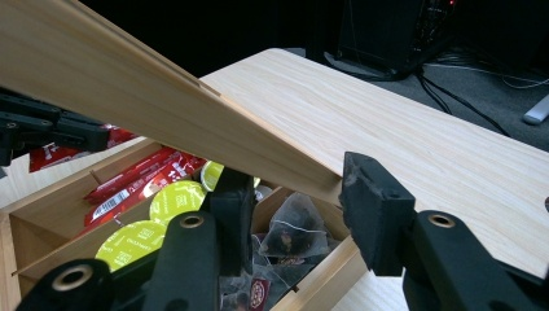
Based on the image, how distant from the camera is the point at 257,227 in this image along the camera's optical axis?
0.763 ft

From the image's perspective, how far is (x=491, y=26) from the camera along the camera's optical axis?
156.4 centimetres

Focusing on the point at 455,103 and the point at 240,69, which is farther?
the point at 455,103

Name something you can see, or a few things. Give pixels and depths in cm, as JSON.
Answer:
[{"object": "box lid", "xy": [161, 109], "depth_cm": 5.6}]

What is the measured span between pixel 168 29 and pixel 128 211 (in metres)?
1.13

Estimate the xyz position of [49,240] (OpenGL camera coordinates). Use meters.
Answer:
(-0.209, -0.078, -0.260)

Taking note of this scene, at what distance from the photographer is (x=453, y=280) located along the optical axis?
0.164 feet

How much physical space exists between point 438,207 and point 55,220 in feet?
1.26

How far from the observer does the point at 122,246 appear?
0.648 ft

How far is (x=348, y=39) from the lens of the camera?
5.400 ft

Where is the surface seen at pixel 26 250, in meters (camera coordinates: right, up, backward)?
(-0.196, -0.075, -0.221)

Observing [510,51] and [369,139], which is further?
[510,51]

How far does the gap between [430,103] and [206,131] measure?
1.72 meters

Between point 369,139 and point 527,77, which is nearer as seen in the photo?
point 369,139

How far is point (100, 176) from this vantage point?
27.0 centimetres

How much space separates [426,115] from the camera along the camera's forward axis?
1.371ft

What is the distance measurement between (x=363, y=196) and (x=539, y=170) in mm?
377

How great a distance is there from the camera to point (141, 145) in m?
0.29
